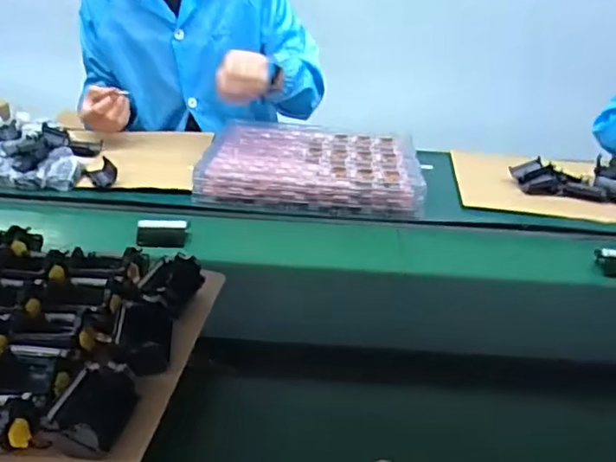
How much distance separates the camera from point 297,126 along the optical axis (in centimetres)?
117.2

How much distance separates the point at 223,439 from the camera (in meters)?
0.733

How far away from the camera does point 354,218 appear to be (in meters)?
0.909

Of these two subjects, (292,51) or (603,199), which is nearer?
(603,199)

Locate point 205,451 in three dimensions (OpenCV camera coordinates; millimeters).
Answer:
(-127, 273, 725)

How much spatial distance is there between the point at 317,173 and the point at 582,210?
1.508ft

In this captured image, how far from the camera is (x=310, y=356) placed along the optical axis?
782 millimetres

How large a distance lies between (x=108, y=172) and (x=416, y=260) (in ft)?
1.702

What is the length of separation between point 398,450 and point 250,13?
884mm

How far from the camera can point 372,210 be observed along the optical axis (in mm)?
903

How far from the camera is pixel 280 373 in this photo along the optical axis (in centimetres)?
77.4

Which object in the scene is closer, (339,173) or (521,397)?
(521,397)

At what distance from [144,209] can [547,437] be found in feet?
2.134

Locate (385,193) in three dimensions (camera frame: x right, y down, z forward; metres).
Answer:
(0.120, -0.058, 0.907)

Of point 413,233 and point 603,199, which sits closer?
point 413,233

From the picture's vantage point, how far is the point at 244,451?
738 millimetres

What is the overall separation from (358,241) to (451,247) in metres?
0.143

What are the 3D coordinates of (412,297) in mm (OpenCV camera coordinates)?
(148, 94, 827)

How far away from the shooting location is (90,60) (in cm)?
123.6

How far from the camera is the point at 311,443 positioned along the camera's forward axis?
757 millimetres

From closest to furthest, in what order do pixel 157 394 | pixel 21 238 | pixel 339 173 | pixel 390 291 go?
pixel 157 394 → pixel 21 238 → pixel 390 291 → pixel 339 173

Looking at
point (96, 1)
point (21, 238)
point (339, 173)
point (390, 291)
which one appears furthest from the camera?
point (96, 1)

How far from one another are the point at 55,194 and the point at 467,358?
66.3 centimetres
